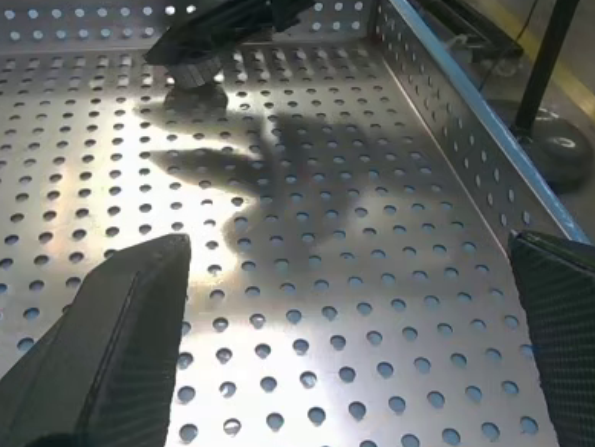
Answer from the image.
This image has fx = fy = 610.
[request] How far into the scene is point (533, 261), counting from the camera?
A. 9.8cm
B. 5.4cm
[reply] A
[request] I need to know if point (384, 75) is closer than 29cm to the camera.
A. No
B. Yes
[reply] A
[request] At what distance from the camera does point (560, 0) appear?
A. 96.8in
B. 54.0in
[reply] B
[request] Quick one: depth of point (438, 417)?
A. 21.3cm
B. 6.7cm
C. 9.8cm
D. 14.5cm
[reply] A
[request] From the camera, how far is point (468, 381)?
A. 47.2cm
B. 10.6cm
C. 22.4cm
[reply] C
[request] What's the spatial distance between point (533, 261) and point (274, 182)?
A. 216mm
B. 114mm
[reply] A
